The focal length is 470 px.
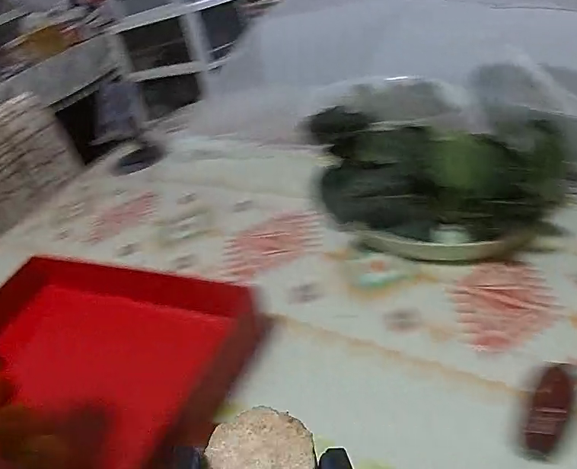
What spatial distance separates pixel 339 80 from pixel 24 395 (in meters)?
0.428

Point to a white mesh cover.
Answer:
(490, 33)

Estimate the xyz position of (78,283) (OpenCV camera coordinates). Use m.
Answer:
(-0.171, 0.035, 0.354)

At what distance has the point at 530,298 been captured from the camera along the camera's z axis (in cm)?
27.5

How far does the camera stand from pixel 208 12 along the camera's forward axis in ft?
4.475

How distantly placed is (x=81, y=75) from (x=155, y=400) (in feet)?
4.944

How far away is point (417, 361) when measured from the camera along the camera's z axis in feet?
0.815

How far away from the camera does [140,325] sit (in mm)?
309

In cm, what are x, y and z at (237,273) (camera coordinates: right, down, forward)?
(-3.8, 2.9, 34.5)

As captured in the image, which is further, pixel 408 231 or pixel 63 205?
pixel 63 205

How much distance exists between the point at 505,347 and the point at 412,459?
3.62 inches

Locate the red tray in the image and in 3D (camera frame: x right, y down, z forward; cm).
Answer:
(125, 299), at (-12.3, 4.6, 33.6)

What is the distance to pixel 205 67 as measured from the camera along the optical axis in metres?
1.407

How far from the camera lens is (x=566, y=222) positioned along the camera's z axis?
0.338 meters

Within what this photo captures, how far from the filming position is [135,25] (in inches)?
56.39

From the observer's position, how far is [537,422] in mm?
180

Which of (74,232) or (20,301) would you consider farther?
(74,232)

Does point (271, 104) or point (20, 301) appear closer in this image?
point (20, 301)

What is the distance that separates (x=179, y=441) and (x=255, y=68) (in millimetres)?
432
